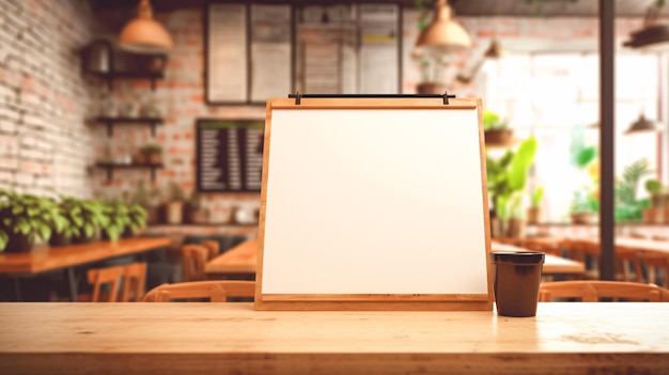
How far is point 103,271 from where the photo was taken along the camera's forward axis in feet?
8.23

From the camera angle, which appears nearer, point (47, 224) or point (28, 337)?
point (28, 337)

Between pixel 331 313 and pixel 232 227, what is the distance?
18.1 feet

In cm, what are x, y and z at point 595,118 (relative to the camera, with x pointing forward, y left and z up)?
(709, -348, 92)

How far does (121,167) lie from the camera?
6402 mm

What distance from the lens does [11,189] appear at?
14.8 feet

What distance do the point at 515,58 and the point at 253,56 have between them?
3.42 m

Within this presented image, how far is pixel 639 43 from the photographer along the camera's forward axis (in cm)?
416

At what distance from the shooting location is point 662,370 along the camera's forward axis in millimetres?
739

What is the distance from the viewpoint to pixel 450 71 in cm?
666

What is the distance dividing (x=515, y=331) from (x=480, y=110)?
1.63 ft

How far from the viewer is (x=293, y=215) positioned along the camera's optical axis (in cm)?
110

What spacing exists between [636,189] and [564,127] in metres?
1.29

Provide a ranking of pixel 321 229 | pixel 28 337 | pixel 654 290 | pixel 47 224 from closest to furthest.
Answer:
pixel 28 337
pixel 321 229
pixel 654 290
pixel 47 224

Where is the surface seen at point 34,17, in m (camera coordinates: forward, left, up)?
(5.00, 2.81, 1.59)

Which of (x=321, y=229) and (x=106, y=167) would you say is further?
(x=106, y=167)

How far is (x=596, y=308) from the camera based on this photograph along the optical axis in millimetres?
1068

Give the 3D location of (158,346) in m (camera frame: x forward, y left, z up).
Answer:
(0.77, 0.25, -0.23)

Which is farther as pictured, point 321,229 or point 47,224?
point 47,224

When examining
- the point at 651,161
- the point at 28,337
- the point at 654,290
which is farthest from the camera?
the point at 651,161

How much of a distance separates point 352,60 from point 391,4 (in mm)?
831

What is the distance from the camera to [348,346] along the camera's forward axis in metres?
0.76

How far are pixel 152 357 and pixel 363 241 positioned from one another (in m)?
0.48
